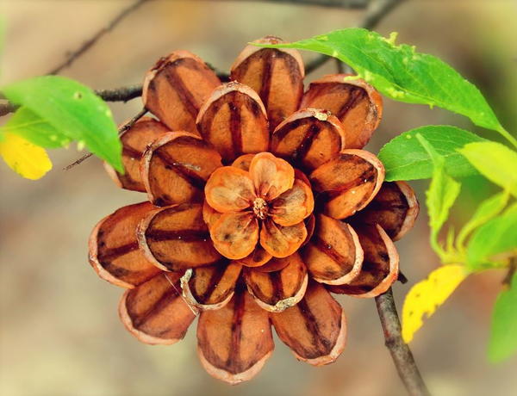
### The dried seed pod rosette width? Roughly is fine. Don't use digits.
seventy-nine millimetres

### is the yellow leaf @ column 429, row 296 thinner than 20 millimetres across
yes

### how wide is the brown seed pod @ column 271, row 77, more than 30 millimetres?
no

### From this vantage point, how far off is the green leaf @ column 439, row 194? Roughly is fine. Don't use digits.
two hundred three millimetres

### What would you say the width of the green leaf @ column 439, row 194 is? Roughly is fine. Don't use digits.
seven millimetres

